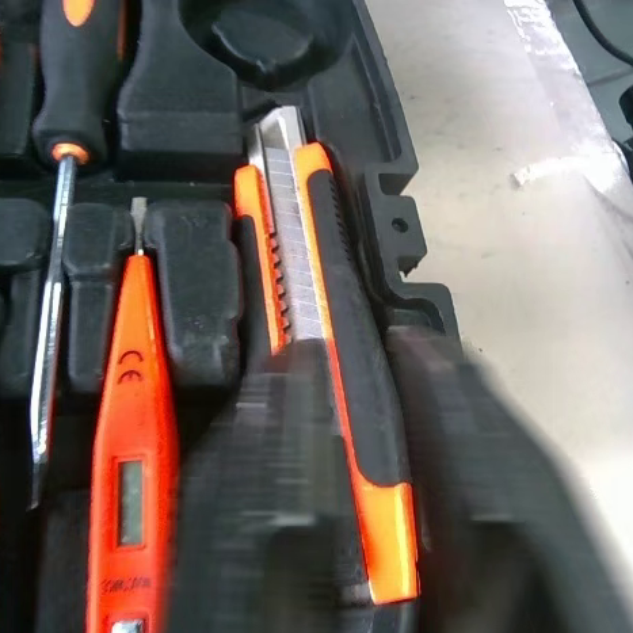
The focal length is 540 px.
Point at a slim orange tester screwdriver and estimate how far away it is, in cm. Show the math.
Position in the image: (134, 481)
Edges: (98, 423), (175, 427)
Size in pixels = sqrt((175 - 98)^2 + (427 - 423)^2) = 77 px
Real size: about 1.6 cm
Distance = focal length * real size / size in pixels = 540 * 1.6 / 77 = 11.2 cm
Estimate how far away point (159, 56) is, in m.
0.16
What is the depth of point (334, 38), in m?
0.18
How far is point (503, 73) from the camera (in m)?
0.21
